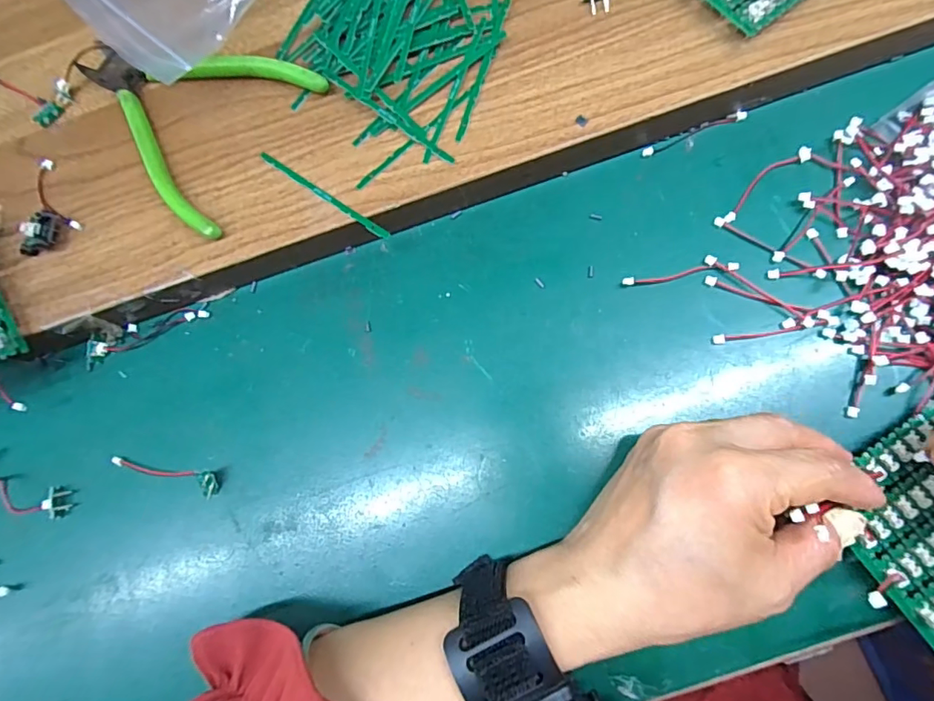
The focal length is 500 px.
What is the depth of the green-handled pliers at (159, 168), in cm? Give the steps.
Edges: (89, 80), (328, 81)
Physical span across the view ≈ 13.0 cm
Apparent span = √((328 - 89)² + (81 - 80)²) = 239 px
Depth = focal length × physical span / apparent span = 500 × 13.0 / 239 = 27.2 cm
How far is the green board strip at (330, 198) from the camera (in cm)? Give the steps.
Edges: (262, 153), (387, 237)
Physical span across the view ≈ 7.9 cm
Apparent span = √((387 - 262)² + (237 - 153)²) = 151 px
Depth = focal length × physical span / apparent span = 500 × 7.9 / 151 = 26.2 cm
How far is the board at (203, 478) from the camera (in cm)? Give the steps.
Edges: (110, 461), (223, 477)
Physical span across the view ≈ 6.0 cm
Apparent span = √((223 - 110)² + (477 - 461)²) = 114 px
Depth = focal length × physical span / apparent span = 500 × 6.0 / 114 = 26.3 cm
